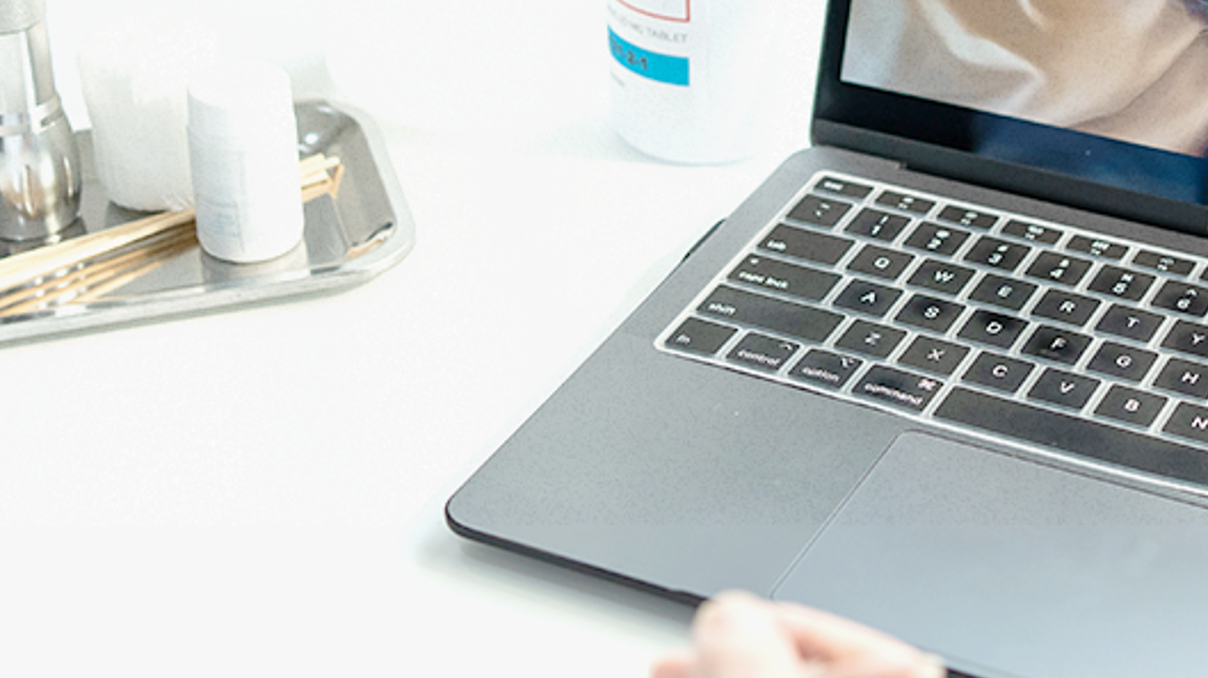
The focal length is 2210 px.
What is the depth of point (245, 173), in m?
0.772
